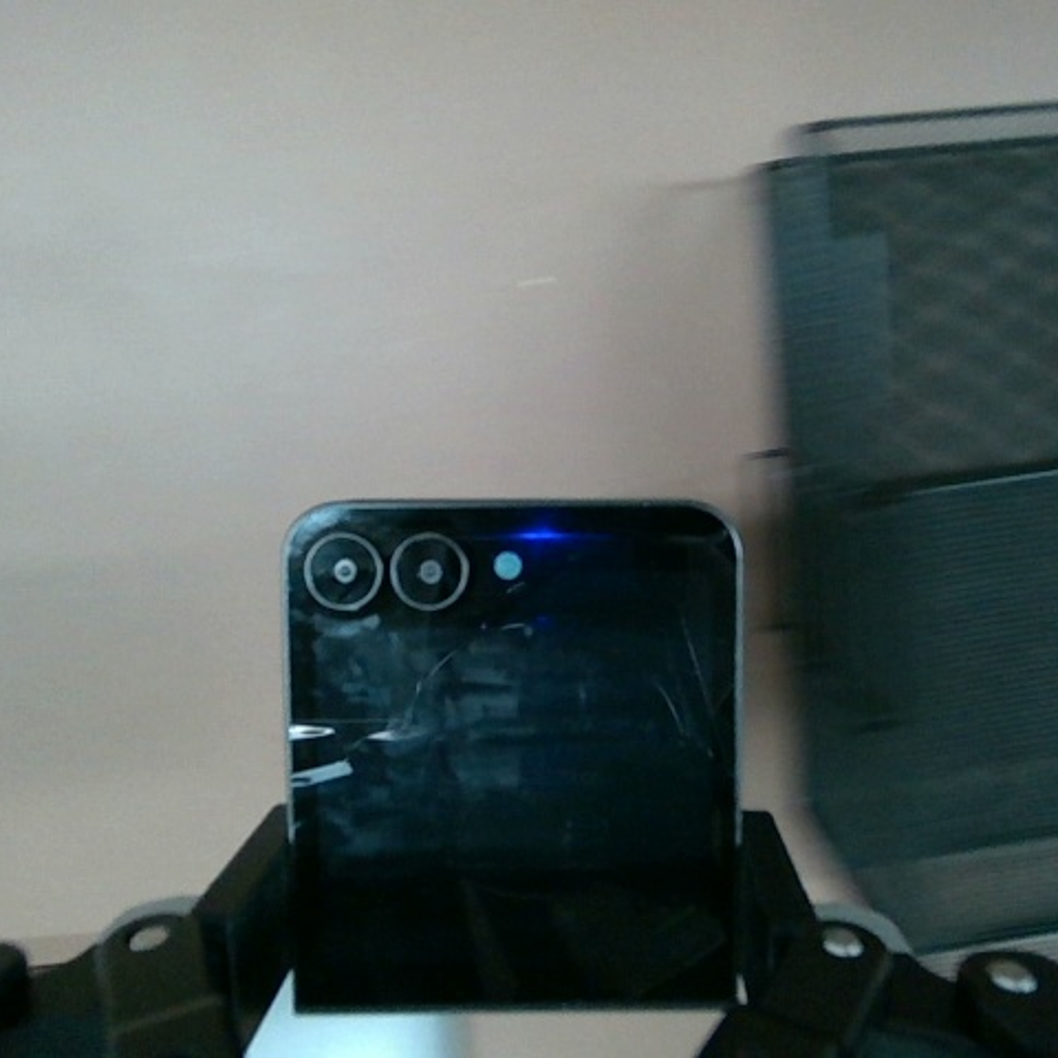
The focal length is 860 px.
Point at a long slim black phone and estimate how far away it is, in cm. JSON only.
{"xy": [514, 673], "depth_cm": 14.2}
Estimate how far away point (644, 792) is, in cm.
14.2
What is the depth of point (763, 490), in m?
0.424
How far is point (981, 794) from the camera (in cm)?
44.6
